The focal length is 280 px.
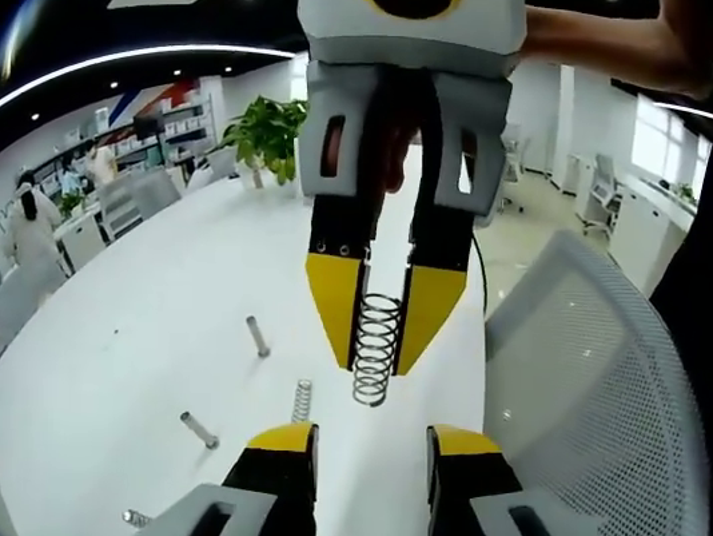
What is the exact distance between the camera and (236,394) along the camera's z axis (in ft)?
0.90

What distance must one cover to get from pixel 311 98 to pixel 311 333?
29.9 cm

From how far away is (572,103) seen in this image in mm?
2783

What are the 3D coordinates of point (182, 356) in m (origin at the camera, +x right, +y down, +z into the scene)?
(-0.244, 0.114, 0.324)

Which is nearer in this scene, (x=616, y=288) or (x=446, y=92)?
(x=446, y=92)

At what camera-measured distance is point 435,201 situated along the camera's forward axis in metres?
0.10

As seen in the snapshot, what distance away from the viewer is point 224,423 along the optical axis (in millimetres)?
243

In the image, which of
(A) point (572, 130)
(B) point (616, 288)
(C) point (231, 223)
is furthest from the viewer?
(A) point (572, 130)

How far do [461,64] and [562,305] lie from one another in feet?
0.89

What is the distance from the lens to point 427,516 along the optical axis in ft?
0.51

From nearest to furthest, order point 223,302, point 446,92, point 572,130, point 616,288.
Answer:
point 446,92 → point 616,288 → point 223,302 → point 572,130

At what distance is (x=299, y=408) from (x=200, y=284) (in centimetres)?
33.8

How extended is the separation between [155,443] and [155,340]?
185 millimetres

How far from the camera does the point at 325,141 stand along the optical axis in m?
0.10

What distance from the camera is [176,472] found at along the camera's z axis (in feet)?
0.61

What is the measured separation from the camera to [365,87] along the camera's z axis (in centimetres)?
9.6

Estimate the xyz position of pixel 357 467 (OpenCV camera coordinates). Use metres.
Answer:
(-0.003, 0.173, 0.203)

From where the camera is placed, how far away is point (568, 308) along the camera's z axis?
23.6cm

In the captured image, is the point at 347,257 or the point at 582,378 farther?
the point at 582,378

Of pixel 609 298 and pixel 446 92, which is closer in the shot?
pixel 446 92

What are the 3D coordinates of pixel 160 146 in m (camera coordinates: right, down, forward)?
(-2.810, -1.809, 3.060)

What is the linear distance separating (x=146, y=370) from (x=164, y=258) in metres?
0.38

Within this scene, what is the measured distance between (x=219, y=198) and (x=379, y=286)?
0.85m
